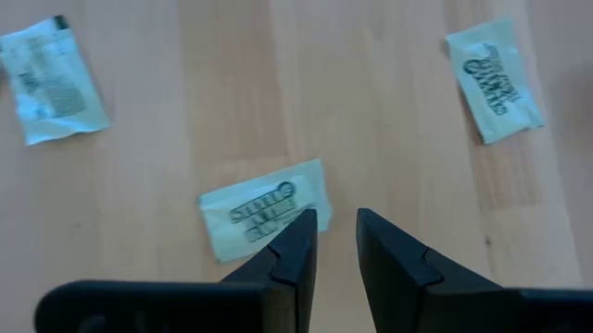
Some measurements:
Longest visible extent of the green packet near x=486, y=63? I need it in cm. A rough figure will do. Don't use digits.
Six centimetres
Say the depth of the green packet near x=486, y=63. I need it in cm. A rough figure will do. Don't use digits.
Sixteen centimetres
